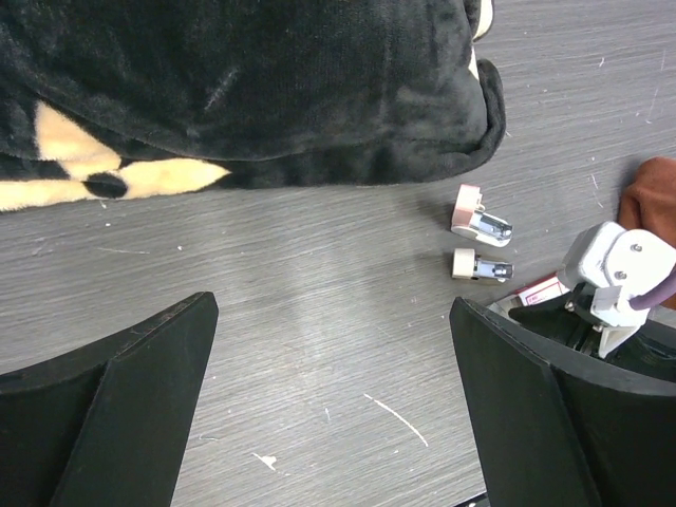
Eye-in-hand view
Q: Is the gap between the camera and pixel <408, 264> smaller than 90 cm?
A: yes
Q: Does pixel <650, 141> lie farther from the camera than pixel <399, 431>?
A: yes
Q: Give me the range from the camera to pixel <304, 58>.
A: 22.7 cm
